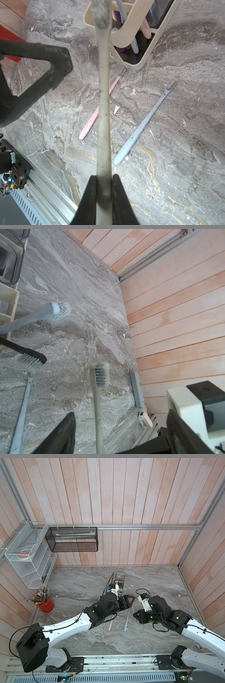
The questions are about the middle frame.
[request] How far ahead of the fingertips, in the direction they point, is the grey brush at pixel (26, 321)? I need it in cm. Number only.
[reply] 4.6
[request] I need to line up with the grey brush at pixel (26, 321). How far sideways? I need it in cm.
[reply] 8.4 to the left
